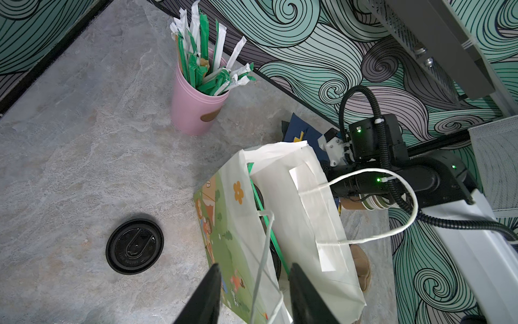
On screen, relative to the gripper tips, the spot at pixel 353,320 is lower.
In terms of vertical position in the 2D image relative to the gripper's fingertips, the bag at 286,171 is further up.
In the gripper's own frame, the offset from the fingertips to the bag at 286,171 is 5.3 cm right, 4.7 cm down and 19.0 cm forward.
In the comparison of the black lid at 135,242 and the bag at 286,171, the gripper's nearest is the bag.
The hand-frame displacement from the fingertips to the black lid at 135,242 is 21.0 cm left, 17.0 cm down and 17.5 cm forward.
